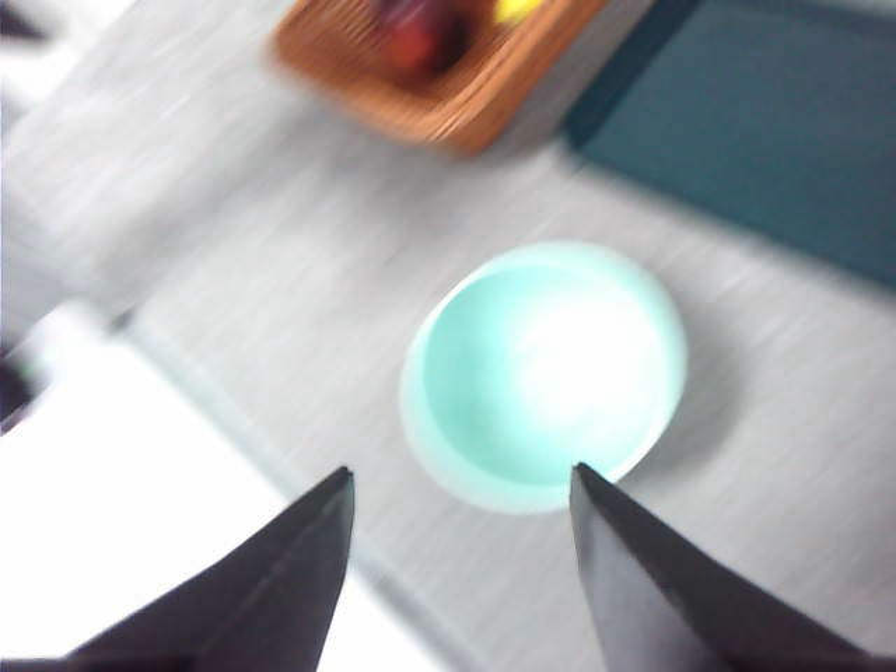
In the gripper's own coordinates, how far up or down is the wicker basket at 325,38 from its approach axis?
up 10.6 cm
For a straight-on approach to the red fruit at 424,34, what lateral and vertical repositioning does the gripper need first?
left 2.2 cm, up 10.5 cm
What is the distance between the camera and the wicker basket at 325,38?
around 45.8 cm
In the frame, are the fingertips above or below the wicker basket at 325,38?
below
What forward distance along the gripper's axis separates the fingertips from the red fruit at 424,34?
around 34.7 cm
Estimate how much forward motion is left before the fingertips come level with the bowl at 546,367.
around 20.3 cm
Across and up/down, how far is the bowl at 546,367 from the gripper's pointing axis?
right 4.6 cm, down 6.6 cm
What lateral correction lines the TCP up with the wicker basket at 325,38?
left 9.7 cm
